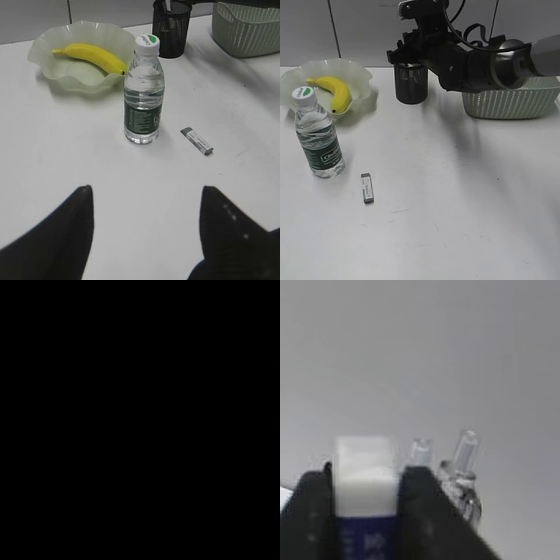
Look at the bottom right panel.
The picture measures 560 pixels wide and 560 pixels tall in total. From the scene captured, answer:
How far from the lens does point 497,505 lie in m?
0.306

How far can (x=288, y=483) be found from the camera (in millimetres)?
351

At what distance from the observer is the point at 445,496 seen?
10.8 centimetres

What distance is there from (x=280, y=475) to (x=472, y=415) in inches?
4.89

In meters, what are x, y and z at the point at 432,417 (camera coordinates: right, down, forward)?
(0.006, -0.001, 0.292)

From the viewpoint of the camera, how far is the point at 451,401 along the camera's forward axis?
28.3cm

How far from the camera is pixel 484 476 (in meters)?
0.300

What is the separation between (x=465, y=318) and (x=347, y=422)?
0.282 ft

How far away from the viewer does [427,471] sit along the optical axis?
0.119 m

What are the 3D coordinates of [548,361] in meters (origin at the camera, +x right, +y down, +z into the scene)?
(0.051, -0.023, 0.257)

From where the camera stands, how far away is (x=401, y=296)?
0.264 m

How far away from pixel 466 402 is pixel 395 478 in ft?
0.555

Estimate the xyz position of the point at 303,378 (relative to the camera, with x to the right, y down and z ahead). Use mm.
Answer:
(-57, -20, 307)

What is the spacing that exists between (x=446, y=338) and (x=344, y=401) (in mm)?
66

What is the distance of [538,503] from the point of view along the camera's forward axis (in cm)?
29.7

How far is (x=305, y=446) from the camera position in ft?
1.088

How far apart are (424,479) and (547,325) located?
15.0 cm
